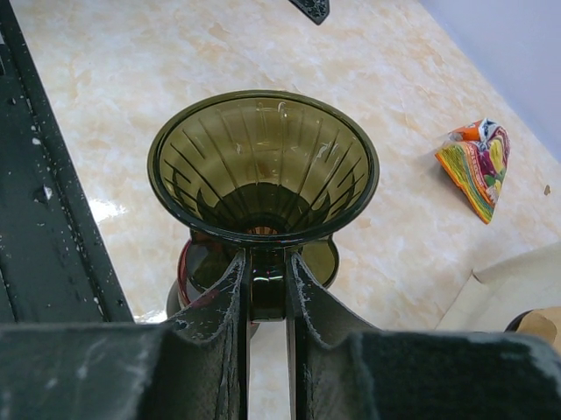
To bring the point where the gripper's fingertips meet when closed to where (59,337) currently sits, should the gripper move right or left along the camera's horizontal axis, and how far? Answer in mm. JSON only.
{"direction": "left", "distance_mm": 18}

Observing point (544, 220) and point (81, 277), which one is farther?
point (544, 220)

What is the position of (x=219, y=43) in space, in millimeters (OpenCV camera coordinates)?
(-88, -246, 493)

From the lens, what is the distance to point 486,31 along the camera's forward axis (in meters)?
0.634

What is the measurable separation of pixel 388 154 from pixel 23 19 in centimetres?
50.1

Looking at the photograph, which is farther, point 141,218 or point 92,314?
point 141,218

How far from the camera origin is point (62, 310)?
0.295 meters

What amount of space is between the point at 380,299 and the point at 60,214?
34.6 cm

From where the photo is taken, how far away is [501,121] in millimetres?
598

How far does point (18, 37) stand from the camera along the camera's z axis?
1.342ft

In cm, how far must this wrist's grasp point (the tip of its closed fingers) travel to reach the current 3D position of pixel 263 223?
4.8

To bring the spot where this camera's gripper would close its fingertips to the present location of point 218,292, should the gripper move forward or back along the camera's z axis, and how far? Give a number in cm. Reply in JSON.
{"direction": "back", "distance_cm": 5.2}

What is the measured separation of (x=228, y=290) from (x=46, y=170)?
34.0 cm

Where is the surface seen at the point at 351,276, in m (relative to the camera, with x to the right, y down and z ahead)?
(0.081, 0.072, 0.388)

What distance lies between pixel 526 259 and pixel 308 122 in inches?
12.91

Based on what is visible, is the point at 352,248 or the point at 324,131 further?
the point at 352,248

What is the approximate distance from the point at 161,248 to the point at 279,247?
0.802 ft

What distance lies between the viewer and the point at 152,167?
0.145 meters

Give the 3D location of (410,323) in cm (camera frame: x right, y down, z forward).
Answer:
(14.6, 12.4, 38.3)

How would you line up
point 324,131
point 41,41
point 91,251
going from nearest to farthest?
1. point 324,131
2. point 91,251
3. point 41,41

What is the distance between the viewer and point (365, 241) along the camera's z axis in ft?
1.357

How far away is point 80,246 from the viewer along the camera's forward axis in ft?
1.072

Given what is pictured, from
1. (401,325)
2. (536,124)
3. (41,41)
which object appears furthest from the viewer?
(536,124)

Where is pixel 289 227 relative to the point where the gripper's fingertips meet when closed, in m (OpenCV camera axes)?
(0.009, -0.012, 0.045)

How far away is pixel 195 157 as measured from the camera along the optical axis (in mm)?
172

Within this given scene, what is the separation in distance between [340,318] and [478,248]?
1.489 ft

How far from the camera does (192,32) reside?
488 mm
